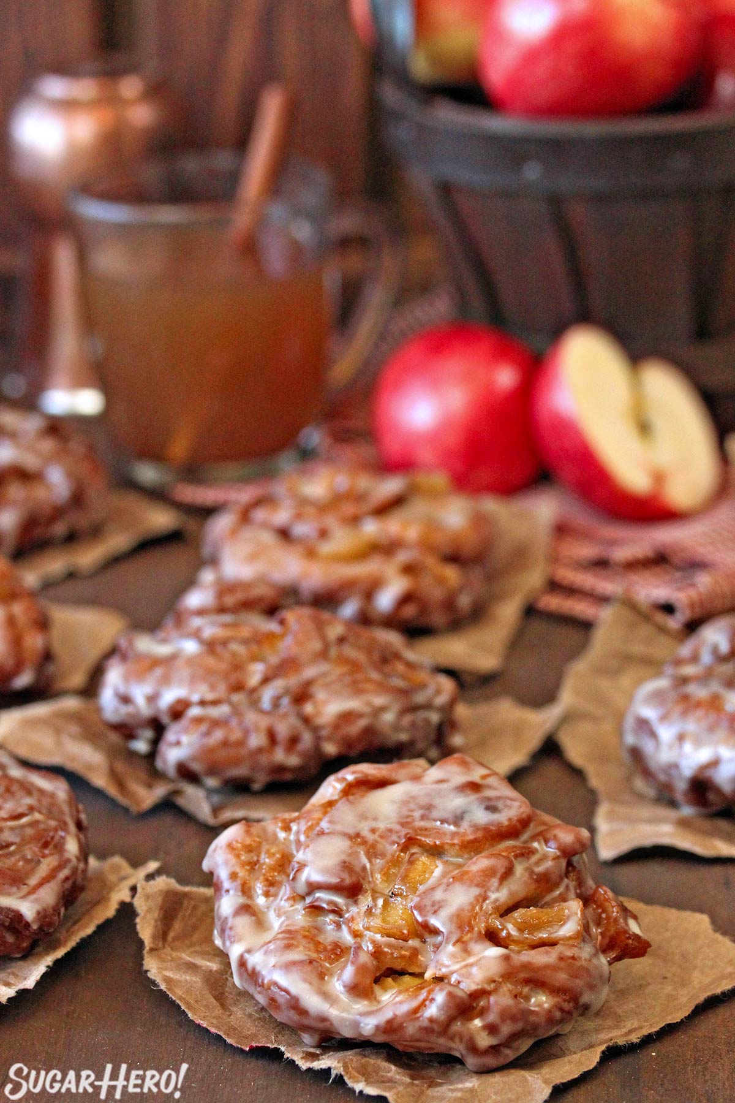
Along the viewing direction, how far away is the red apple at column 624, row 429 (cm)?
69.9

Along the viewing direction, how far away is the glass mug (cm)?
70.9

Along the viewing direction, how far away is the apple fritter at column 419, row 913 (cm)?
49.8

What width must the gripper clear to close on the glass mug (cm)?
11.1

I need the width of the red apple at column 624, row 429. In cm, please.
7.1

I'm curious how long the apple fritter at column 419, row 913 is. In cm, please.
10.3

